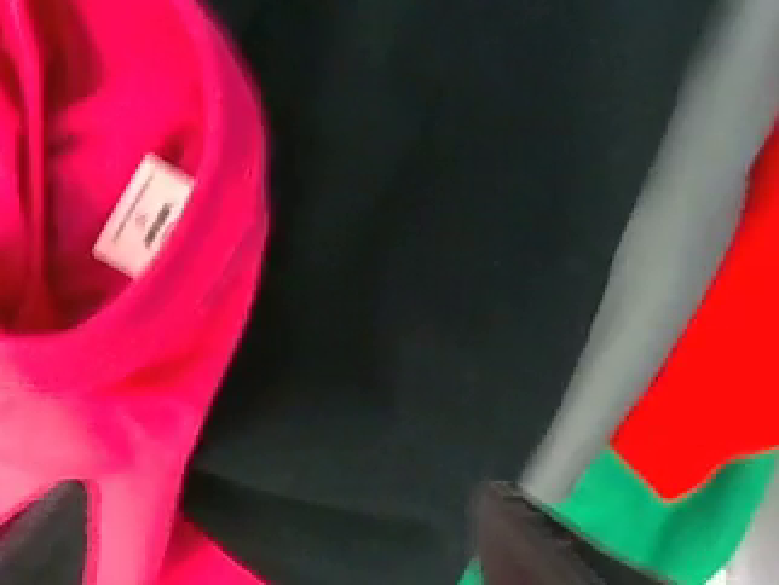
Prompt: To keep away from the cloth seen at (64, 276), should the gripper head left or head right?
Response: right

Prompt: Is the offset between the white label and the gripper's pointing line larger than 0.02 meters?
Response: yes

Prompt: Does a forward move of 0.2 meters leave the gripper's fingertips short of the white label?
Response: no

